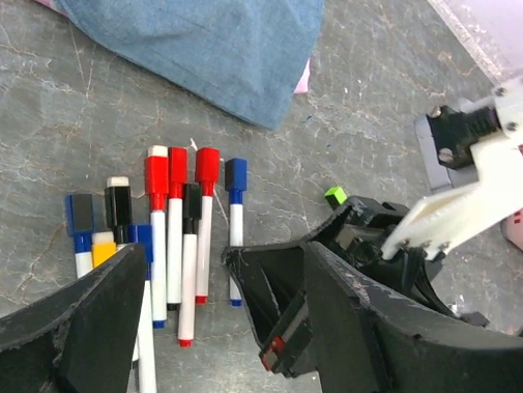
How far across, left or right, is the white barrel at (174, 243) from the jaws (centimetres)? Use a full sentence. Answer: Measured sideways from the fingers, the position of the white barrel at (174, 243) is 3.3cm to the left.
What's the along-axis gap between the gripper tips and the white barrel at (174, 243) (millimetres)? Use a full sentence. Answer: The forward offset of the white barrel at (174, 243) from the gripper's fingertips along the approach axis is 64mm.
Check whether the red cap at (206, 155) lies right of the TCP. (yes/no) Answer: no
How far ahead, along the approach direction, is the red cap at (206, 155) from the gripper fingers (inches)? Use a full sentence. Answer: In the gripper's forward direction, the gap from the tips to the red cap at (206, 155) measures 4.8in.
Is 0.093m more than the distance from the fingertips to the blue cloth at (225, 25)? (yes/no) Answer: no
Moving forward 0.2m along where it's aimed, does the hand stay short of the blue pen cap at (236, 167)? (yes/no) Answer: no
